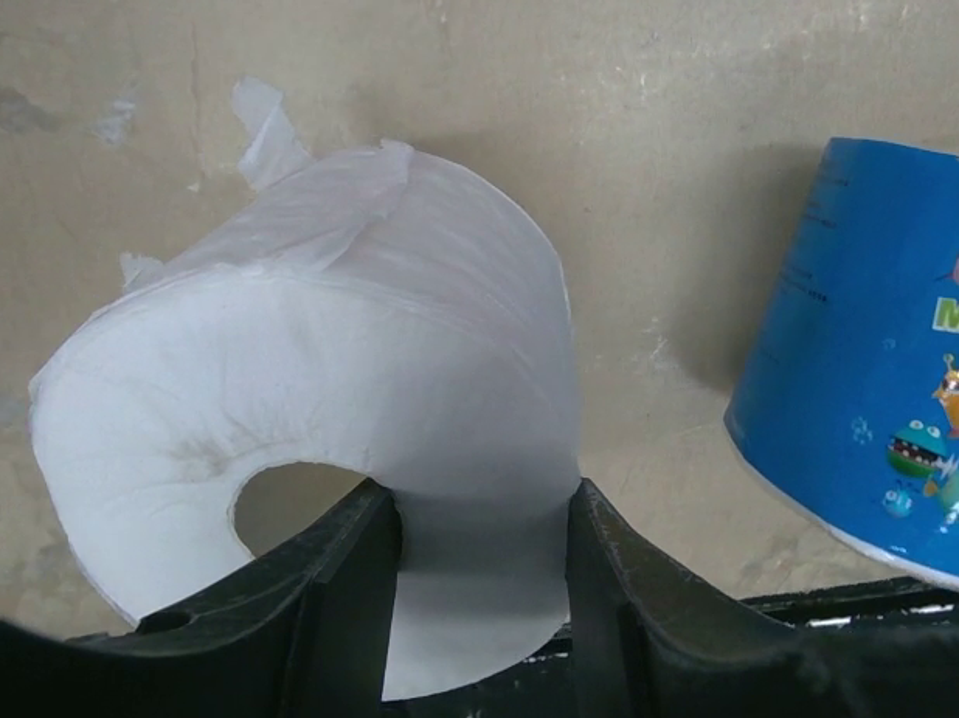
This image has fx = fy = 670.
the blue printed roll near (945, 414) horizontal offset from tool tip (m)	0.112 right
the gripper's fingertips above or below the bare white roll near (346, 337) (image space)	below
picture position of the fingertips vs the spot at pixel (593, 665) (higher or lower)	higher
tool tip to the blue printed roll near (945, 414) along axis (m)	0.021
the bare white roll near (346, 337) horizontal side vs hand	left
